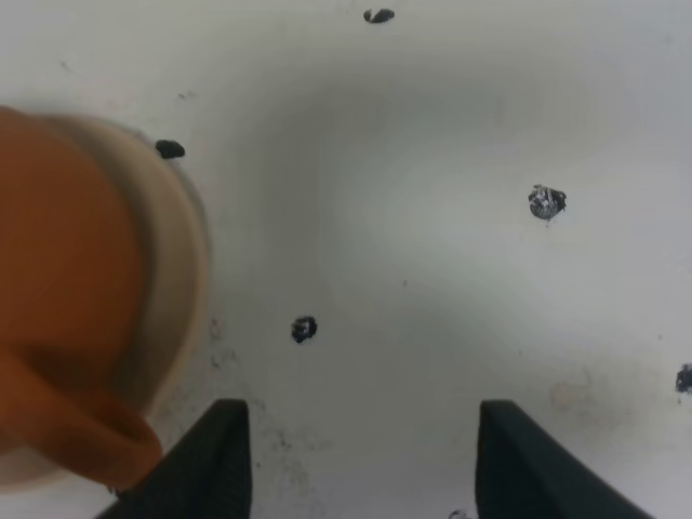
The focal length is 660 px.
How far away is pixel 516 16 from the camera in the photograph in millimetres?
209

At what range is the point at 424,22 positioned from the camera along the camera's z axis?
8.25 inches

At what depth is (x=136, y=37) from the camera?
21.7cm

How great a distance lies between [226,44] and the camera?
0.700 ft

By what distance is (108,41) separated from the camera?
21.7cm

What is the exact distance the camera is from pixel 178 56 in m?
0.213

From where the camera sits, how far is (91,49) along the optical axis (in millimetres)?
217

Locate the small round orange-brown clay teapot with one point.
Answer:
[65, 271]

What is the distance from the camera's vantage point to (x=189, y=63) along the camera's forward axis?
0.212 m

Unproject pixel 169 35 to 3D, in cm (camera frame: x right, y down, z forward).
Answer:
(-5.7, -7.1, 21.6)
